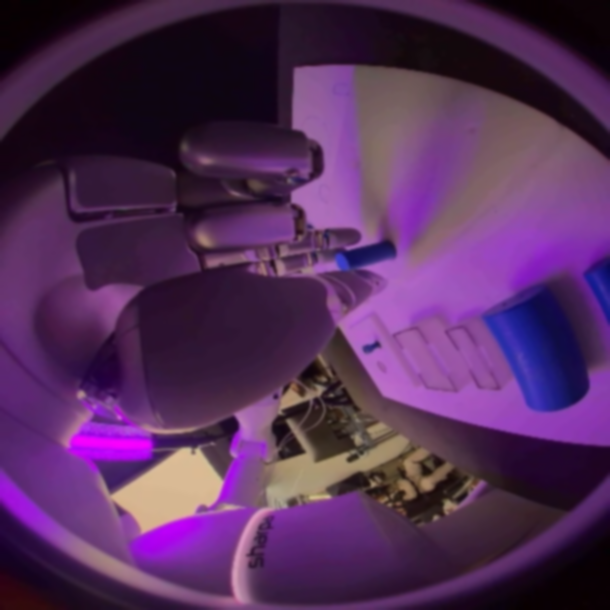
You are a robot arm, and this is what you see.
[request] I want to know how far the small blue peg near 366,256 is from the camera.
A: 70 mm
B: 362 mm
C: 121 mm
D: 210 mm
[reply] C
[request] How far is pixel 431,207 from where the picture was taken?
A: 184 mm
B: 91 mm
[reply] B
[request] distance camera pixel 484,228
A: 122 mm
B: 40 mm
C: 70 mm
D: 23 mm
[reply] C
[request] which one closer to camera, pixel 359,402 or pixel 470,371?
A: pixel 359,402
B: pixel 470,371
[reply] B
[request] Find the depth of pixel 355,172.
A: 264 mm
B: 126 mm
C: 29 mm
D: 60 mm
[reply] B
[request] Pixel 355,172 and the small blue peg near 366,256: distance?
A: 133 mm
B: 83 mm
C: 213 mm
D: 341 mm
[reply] B
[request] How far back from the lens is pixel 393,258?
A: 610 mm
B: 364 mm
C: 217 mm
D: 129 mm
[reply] D
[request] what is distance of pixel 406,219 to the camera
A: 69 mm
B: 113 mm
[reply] B
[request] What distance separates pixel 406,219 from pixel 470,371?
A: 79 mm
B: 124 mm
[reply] B
